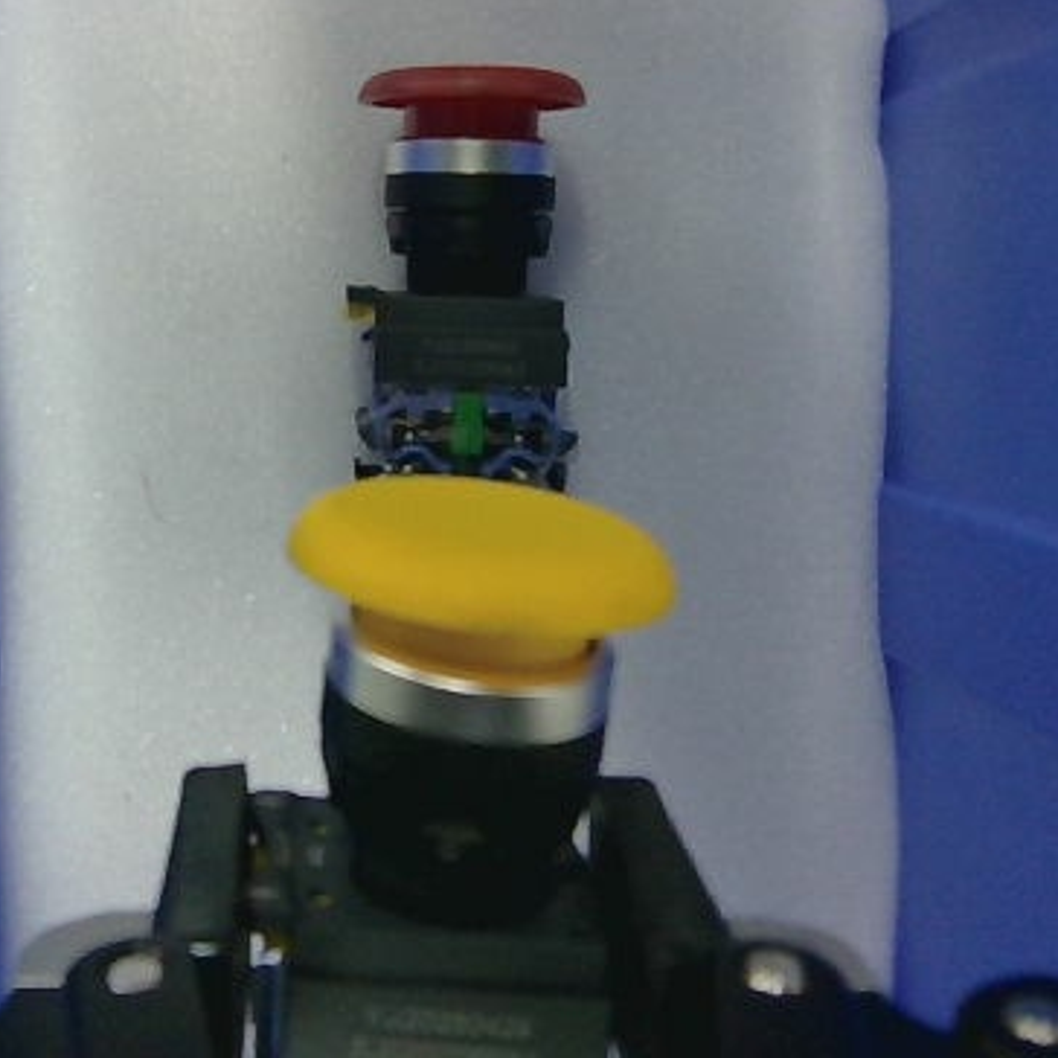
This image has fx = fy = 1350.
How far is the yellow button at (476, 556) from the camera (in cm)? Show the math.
Physical size ≈ 3.9 cm
Edges: (294, 526), (673, 589)
Size in the image = √((673 - 294)² + (589 - 526)²) = 384 px
Distance = focal length × physical size / size in the image = 1350 × 3.9 / 384 = 13.7 cm
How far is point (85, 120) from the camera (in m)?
0.253
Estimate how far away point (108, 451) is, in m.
0.256
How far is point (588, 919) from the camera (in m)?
0.126
